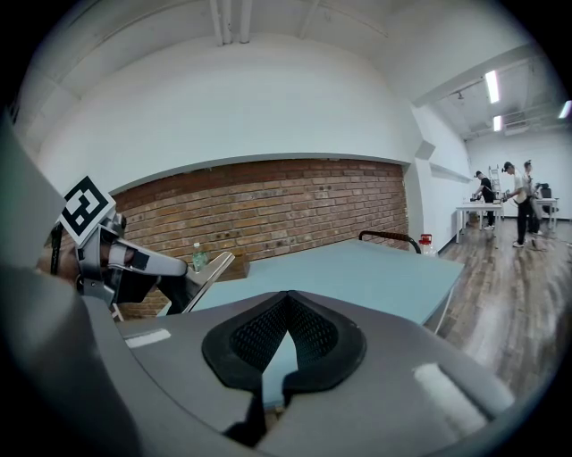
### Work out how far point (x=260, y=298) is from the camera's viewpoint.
9.5 centimetres

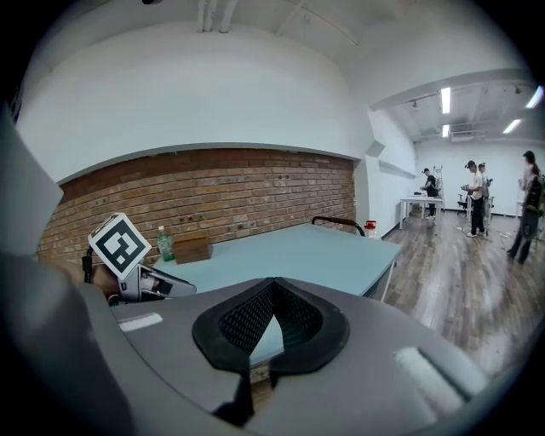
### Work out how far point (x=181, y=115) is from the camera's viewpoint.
57.2 centimetres

